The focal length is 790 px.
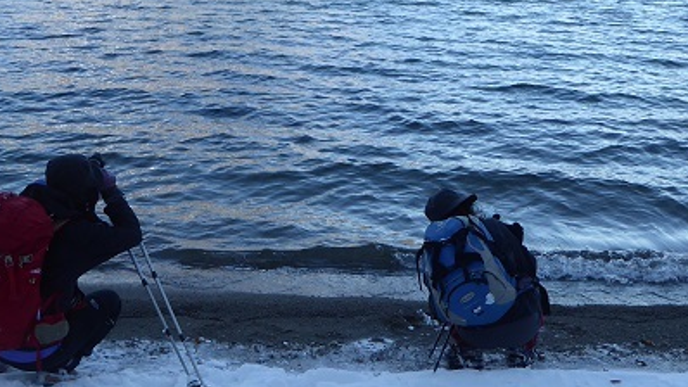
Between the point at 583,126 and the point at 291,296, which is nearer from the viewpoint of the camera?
the point at 291,296

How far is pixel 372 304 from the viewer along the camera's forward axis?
30.7 feet

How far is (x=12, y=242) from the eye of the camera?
5.31 metres

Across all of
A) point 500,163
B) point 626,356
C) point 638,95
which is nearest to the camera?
point 626,356

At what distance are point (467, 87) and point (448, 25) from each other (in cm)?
1476

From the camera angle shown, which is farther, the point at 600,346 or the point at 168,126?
the point at 168,126

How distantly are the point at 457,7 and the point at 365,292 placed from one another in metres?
38.4

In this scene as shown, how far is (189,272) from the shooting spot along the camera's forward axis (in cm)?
1065

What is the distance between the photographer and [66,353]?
625cm

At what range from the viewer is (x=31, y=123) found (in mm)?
18187

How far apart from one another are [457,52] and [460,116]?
1074 cm

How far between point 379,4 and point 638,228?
117ft

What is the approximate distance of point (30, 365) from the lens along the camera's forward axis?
6151mm

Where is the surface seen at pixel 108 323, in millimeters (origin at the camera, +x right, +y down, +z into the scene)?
(-1929, 1067, 6422)

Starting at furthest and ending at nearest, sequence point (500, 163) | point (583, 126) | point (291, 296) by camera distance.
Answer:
point (583, 126)
point (500, 163)
point (291, 296)

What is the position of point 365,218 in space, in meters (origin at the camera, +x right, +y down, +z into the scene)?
(0.35, 0.41, 12.94)

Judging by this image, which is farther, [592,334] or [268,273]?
[268,273]

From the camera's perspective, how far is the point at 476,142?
58.5 ft

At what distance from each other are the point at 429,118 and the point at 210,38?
1458 cm

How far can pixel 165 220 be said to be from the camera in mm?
12538

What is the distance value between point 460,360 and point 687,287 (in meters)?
4.68

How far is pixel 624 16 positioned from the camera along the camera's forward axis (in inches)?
1699

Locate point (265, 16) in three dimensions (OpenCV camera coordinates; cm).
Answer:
(-388, -872, 3889)
